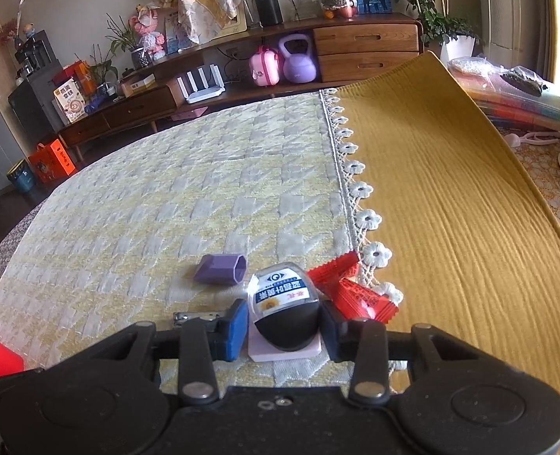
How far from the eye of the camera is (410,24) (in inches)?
39.62

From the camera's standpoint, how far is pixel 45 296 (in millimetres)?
243

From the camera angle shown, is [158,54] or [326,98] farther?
[158,54]

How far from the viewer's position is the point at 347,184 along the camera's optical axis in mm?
249

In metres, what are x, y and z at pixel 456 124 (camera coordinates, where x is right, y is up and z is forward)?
(0.197, 0.118, 0.271)

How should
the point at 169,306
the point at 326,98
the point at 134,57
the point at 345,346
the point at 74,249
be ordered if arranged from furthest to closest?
the point at 134,57 → the point at 326,98 → the point at 74,249 → the point at 169,306 → the point at 345,346

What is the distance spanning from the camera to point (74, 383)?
0.157 ft

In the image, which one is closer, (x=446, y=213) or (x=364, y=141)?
(x=446, y=213)

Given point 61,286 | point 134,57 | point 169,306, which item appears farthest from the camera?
point 134,57

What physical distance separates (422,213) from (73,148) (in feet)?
8.198

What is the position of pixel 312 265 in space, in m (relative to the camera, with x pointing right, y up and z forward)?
(0.022, -0.026, 0.199)

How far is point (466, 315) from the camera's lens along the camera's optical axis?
14.5 centimetres

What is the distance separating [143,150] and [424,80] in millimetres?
421

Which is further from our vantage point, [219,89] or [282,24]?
[219,89]

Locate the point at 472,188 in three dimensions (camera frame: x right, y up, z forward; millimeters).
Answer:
(167, 36, 213)

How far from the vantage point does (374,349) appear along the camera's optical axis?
0.238 feet

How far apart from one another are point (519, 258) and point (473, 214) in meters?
0.053

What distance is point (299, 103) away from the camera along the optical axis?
15.71 inches

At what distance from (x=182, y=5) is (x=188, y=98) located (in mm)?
586

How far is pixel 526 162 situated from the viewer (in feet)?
0.743

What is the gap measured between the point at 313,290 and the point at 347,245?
3.14 inches

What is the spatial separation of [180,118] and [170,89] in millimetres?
327

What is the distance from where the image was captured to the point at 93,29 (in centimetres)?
141.6
